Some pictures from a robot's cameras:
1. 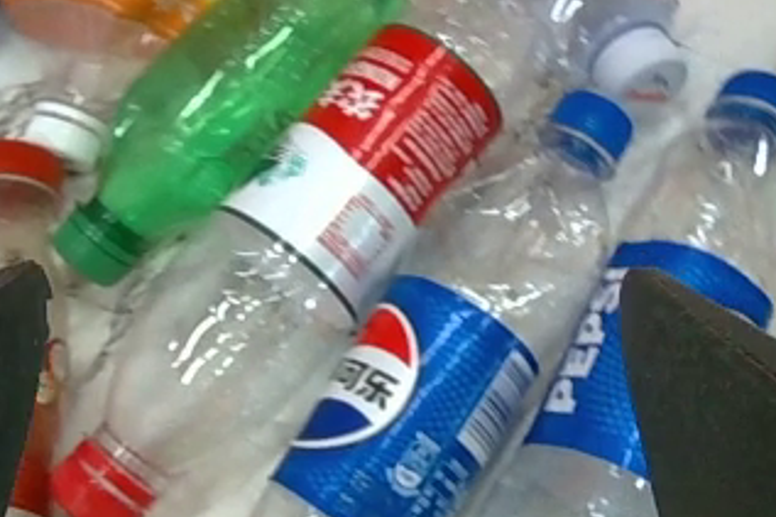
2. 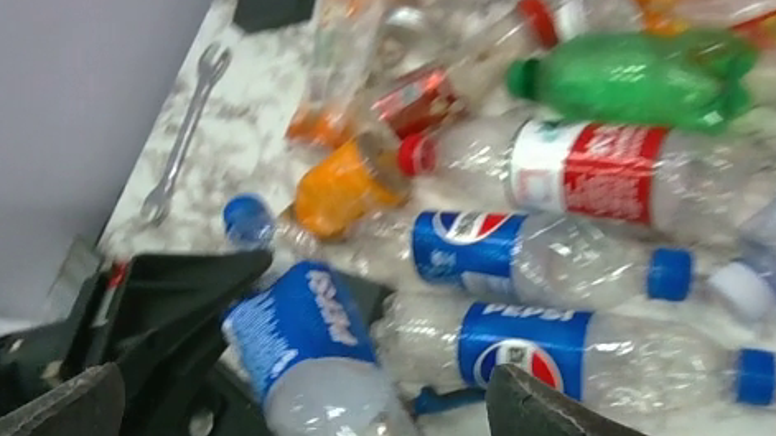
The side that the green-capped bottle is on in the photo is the right.
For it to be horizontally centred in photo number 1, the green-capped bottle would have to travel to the right.
